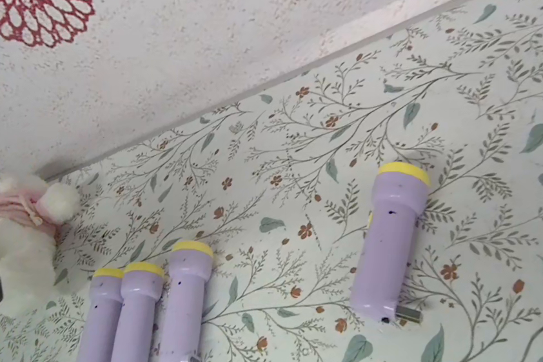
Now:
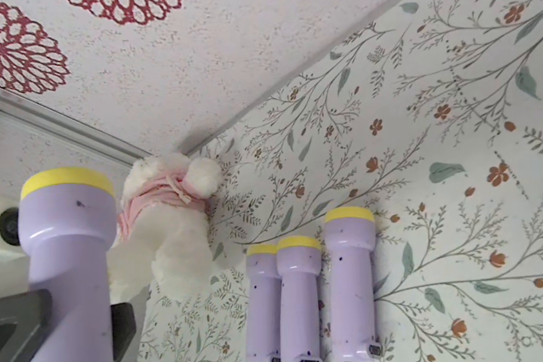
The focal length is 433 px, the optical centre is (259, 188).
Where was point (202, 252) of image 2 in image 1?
[45, 272]
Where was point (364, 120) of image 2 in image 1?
[218, 176]
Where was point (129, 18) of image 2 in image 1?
[17, 37]
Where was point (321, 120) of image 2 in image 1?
[183, 170]
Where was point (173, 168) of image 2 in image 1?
[28, 189]
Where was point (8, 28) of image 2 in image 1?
out of view
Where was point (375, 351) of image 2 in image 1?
out of view
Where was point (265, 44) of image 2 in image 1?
[145, 96]
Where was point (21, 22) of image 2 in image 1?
out of view
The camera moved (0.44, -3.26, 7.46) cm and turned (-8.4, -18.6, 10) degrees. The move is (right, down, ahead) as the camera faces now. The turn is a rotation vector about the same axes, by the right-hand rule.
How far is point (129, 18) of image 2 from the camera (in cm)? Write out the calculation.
Same point in image 1: (17, 37)
Lens distortion: small, but non-square pixels can throw off triangulation
Depth ≈ 59.8 cm
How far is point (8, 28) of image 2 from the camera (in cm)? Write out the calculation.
Same point in image 1: out of view, so can't triangulate
Depth ≈ 63.2 cm
